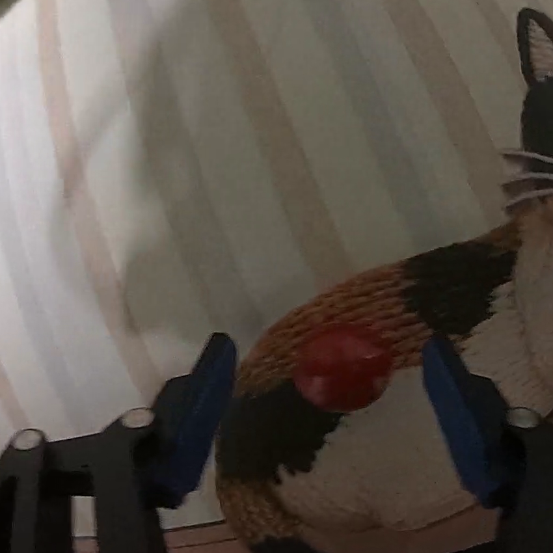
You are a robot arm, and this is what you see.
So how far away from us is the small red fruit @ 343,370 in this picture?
The small red fruit @ 343,370 sits 11.1 centimeters from the camera.
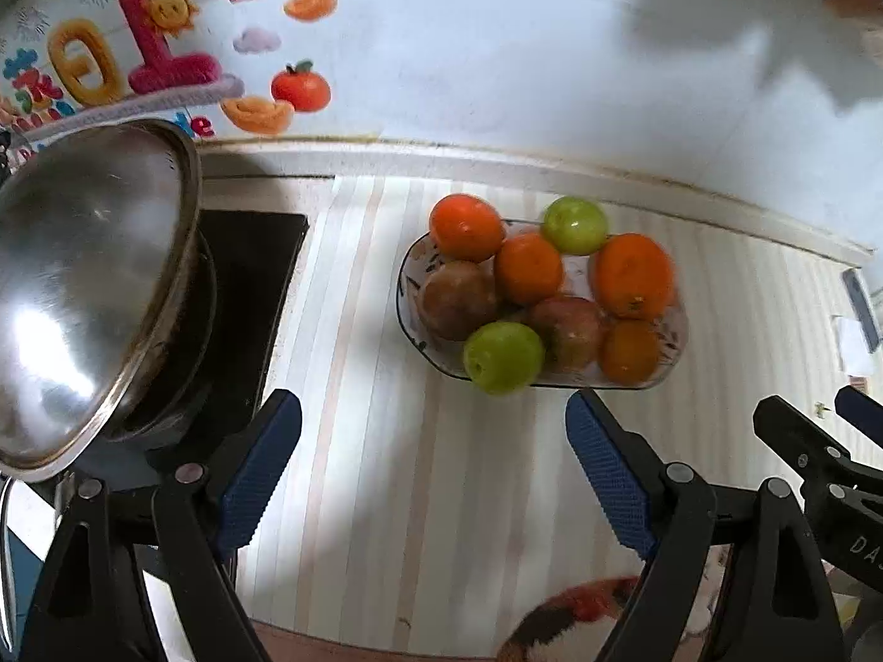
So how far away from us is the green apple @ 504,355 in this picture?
The green apple @ 504,355 sits 25.9 centimeters from the camera.
